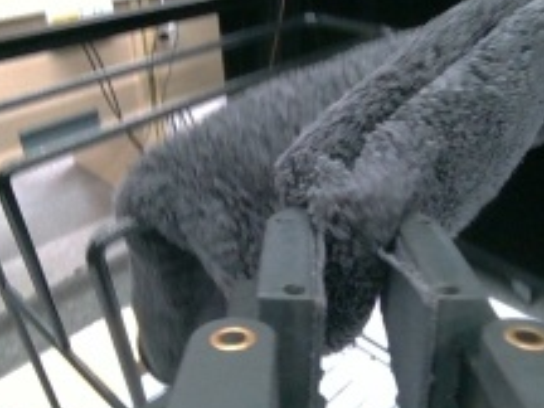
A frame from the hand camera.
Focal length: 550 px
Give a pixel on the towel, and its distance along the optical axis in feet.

[414, 132], 0.4 ft

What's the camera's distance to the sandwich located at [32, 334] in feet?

not found

